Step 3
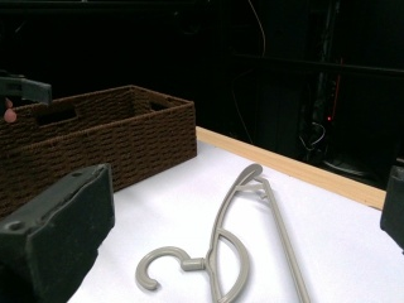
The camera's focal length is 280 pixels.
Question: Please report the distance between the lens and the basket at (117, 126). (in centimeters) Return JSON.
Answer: {"estimate_cm": 46.7}

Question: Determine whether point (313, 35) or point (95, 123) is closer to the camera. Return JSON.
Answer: {"estimate": "point (95, 123)"}

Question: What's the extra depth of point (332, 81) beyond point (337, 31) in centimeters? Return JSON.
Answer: {"estimate_cm": 21.3}

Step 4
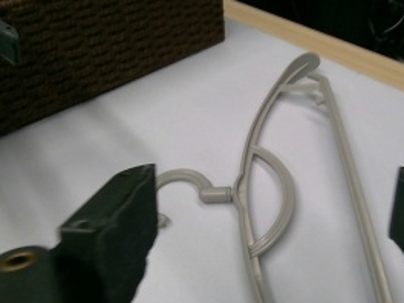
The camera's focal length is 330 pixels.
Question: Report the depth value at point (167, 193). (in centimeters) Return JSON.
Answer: {"estimate_cm": 30.8}

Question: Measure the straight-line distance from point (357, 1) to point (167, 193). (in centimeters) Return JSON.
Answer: {"estimate_cm": 125.3}

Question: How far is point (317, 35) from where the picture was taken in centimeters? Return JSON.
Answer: {"estimate_cm": 52.8}

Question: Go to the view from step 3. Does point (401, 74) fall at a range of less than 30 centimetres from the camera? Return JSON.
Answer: {"estimate": false}

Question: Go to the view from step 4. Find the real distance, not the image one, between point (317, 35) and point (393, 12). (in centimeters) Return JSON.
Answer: {"estimate_cm": 125.0}

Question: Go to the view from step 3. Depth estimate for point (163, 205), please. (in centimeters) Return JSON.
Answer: {"estimate_cm": 45.6}

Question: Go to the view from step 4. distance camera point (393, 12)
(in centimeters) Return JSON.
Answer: {"estimate_cm": 145.7}

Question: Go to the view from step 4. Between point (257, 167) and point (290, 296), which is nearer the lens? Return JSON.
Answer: {"estimate": "point (290, 296)"}

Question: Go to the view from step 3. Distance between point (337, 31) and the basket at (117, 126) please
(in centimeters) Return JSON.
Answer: {"estimate_cm": 135.2}

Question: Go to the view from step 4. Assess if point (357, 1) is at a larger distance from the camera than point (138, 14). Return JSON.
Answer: {"estimate": true}

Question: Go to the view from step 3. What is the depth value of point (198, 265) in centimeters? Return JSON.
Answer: {"estimate_cm": 33.2}

